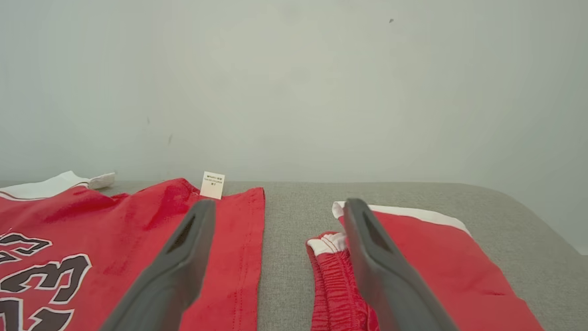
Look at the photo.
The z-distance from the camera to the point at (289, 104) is 55 centimeters.
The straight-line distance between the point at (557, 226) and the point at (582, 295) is 50 centimeters.
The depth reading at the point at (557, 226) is 69 centimeters.
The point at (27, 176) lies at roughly 61 centimeters from the camera.
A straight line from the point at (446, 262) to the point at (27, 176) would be 73 centimeters long.
